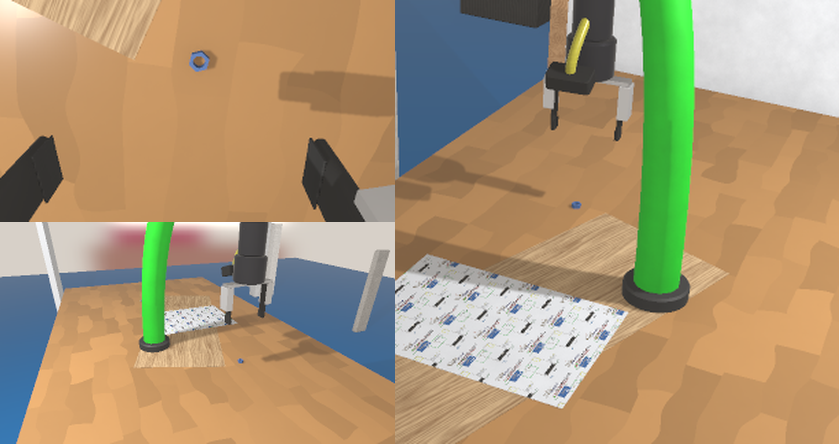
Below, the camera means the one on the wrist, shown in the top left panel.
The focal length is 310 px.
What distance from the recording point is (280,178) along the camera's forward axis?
0.842 ft

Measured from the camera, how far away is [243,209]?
10.67 inches

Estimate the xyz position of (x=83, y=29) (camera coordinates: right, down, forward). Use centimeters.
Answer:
(-8.5, -5.9, 21.1)

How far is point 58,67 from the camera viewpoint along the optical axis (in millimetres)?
223

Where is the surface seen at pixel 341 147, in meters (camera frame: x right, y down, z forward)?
(0.123, 0.033, 0.243)

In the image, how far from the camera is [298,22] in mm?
204

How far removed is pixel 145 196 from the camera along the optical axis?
0.269 m

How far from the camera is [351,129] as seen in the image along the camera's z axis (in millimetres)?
236

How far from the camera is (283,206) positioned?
269mm

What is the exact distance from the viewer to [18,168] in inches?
3.35

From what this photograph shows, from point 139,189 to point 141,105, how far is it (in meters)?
0.082

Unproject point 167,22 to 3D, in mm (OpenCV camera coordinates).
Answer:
(-21, -61, 208)

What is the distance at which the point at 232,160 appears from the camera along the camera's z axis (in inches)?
9.85
